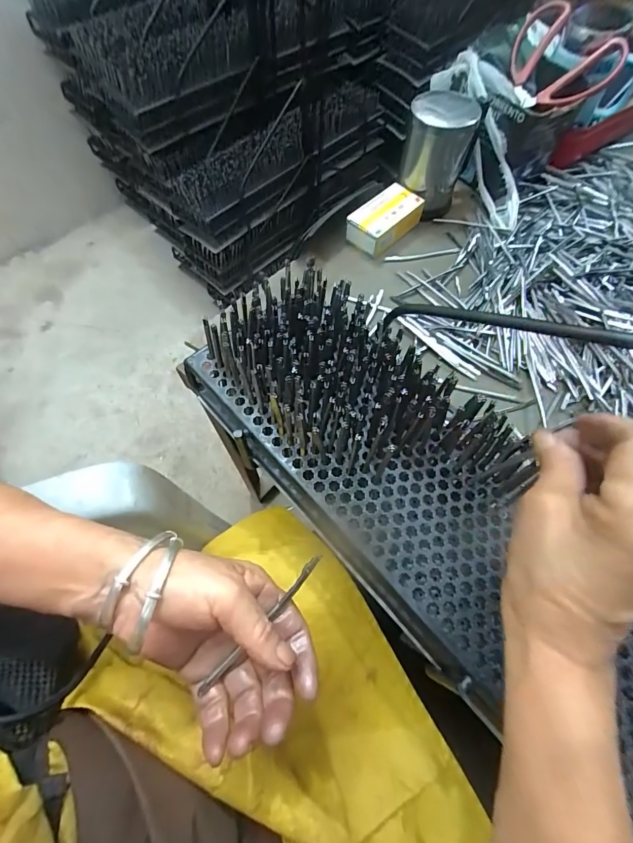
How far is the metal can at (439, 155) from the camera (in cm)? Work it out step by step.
Endpoints: (465, 95), (421, 219)
Physical size ≈ 17.1 cm
Size in the image = √((465 − 421)² + (219 − 95)²) = 132 px
Focal length ≈ 370 px
Depth = focal length × physical size / size in the image = 370 × 17.1 / 132 = 47.9 cm
